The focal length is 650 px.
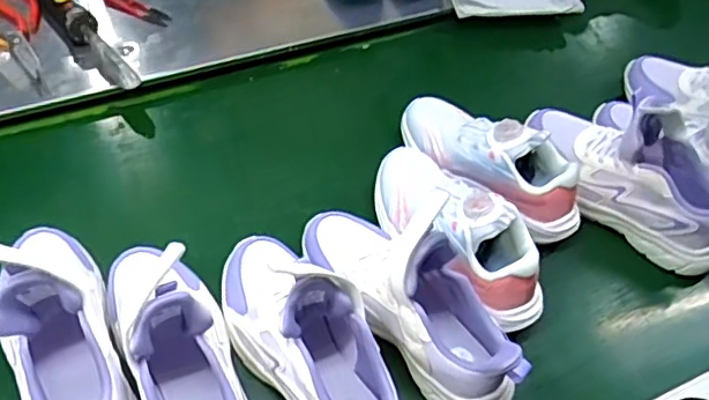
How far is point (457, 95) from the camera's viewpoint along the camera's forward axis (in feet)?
2.808

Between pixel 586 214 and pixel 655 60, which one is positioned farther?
pixel 655 60

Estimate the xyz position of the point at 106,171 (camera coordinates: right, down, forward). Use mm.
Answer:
(-276, -32, 720)

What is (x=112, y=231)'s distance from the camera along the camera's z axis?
683 millimetres

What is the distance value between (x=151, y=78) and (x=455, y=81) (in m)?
0.393

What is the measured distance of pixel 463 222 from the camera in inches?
24.66

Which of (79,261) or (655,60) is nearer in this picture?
(79,261)

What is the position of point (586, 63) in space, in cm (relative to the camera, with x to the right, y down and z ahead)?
(31.8, -18.8, 88.7)

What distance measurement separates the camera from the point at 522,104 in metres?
0.842

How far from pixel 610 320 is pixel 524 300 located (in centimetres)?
14.3

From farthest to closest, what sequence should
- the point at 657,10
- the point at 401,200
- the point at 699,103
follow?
the point at 657,10, the point at 699,103, the point at 401,200

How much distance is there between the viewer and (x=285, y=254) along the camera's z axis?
2.053 ft

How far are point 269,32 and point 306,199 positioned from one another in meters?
0.268

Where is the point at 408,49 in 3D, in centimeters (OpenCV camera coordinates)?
(7.3, -20.6, 88.4)

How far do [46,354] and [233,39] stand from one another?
0.477 m

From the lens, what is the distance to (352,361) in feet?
1.961

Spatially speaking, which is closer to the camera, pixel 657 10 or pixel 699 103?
pixel 699 103

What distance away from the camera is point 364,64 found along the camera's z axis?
87.0 centimetres

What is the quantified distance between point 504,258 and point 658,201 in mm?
178

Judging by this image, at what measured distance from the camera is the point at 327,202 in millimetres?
733

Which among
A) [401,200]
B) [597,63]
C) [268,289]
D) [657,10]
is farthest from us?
[657,10]

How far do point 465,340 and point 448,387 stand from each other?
0.073 m

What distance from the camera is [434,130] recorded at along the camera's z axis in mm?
733
